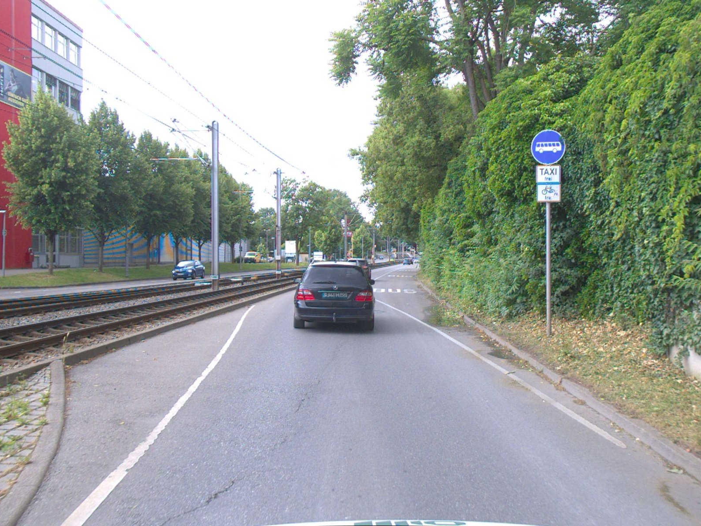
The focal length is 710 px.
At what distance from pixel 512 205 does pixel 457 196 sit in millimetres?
10769

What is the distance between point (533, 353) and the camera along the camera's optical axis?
10934 millimetres

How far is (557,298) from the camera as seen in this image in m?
13.6

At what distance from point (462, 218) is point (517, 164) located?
39.7 ft

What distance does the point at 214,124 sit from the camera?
3333 cm

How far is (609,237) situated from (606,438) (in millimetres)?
6503

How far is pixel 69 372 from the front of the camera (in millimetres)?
9195

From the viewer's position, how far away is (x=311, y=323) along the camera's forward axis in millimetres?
15409

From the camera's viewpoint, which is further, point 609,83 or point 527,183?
point 527,183

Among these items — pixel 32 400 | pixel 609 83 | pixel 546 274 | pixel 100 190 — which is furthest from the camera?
pixel 100 190

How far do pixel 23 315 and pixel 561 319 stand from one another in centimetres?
1349

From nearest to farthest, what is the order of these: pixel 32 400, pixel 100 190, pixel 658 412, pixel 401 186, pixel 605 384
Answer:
pixel 658 412 → pixel 32 400 → pixel 605 384 → pixel 401 186 → pixel 100 190

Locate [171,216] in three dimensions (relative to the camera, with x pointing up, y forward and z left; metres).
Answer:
(4.34, 69.39, 17.36)

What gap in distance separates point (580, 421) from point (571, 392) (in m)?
1.61

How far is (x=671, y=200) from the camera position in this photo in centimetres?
809

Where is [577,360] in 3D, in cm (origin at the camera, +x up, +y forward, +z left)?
(-128, 967, -313)

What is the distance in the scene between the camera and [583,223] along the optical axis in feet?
43.3

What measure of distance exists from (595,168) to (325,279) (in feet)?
18.8

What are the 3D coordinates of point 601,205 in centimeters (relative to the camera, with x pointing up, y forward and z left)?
(93, 1199, -430)

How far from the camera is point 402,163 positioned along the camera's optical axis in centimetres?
3397

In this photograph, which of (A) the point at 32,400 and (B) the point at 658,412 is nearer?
(B) the point at 658,412

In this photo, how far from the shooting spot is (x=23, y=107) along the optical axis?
193 ft

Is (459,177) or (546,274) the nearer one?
(546,274)
